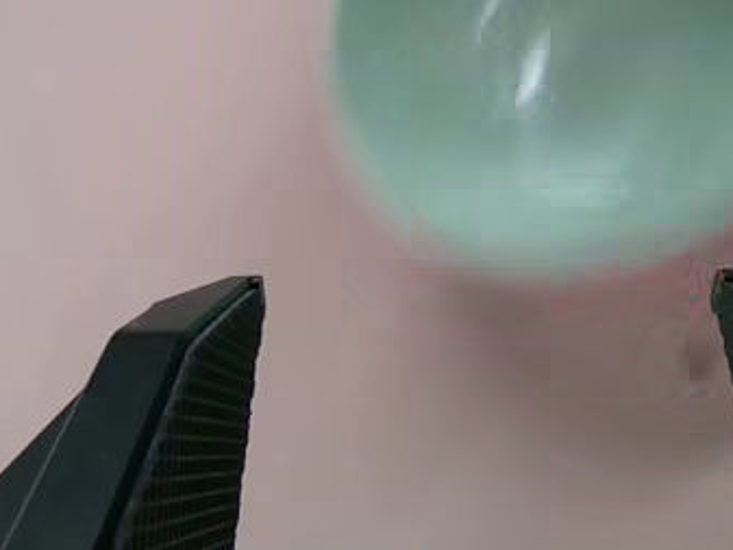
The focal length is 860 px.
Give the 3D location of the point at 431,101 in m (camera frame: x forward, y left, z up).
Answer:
(0.226, -0.017, 0.046)

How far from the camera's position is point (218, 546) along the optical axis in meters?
0.084

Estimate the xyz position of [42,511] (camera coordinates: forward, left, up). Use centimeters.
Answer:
(6.5, 2.4, -1.7)

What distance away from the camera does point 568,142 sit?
0.221 metres

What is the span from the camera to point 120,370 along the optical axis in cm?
7.7

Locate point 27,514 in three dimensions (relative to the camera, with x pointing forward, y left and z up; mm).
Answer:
(65, 25, -18)

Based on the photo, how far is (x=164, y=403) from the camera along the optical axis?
0.073 metres

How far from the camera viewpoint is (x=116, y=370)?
0.077 meters

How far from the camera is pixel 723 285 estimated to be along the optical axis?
101 millimetres

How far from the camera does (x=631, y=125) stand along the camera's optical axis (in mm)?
216

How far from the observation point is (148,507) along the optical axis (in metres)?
0.067

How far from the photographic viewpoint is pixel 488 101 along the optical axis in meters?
0.228
